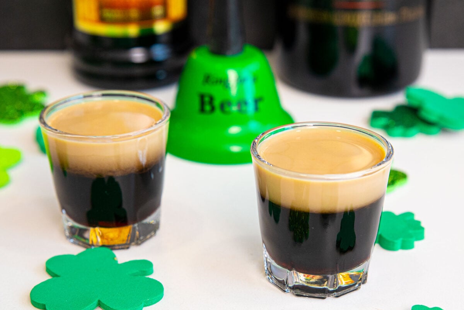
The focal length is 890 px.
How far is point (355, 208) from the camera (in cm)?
34.8
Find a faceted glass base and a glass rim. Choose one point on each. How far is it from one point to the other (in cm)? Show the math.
Faceted glass base: at (314, 281), depth ≈ 36.1 cm
Glass rim: at (322, 176), depth ≈ 33.7 cm
Offset in the image plane ≈ 4.3 cm
Depth offset = 36.1 − 33.7 = 2.4 cm
Total distance = √(offset in the image plane² + depth offset²) = √(4.3² + 2.4²) = 4.9 cm
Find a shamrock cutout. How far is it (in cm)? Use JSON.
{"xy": [402, 123], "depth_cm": 51.5}
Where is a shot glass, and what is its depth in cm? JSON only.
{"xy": [319, 204], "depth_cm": 34.4}
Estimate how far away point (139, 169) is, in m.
0.387
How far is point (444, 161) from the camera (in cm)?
47.7
